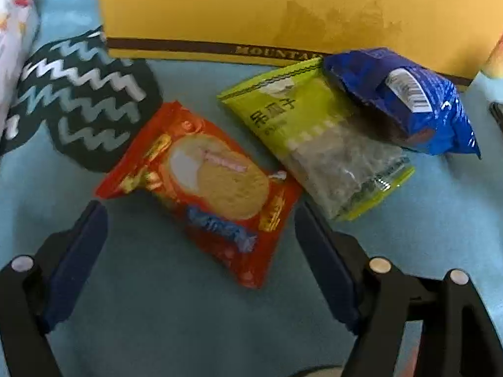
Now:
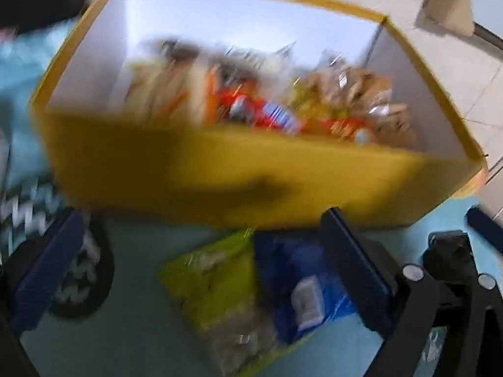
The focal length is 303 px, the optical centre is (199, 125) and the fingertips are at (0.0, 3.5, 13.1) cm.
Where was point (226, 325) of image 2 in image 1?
[318, 144]
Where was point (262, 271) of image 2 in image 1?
[342, 79]
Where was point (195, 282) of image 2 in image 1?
[270, 99]
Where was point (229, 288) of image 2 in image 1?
[311, 103]
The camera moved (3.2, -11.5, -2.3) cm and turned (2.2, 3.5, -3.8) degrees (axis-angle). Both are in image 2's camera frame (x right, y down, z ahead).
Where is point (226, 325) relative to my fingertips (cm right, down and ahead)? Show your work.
In image 1: (318, 144)
Lens distortion: too large to triangulate
Depth ≈ 17.1 cm
Right of the camera ≈ 1.8 cm
Down from the camera ≈ 13.4 cm
From the fingertips = (right, down, depth) - fingertips = (1.8, 13.4, 17.1) - (0.0, 3.5, 13.1) = (1.8, 9.9, 4.0) cm
Between the fingers? no
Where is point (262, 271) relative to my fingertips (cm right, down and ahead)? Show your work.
In image 1: (342, 79)
Lens distortion: too large to triangulate
Depth ≈ 18.9 cm
Right of the camera ≈ 4.3 cm
Down from the camera ≈ 10.1 cm
From the fingertips = (right, down, depth) - fingertips = (4.3, 10.1, 18.9) - (0.0, 3.5, 13.1) = (4.3, 6.6, 5.8) cm
Between the fingers? no
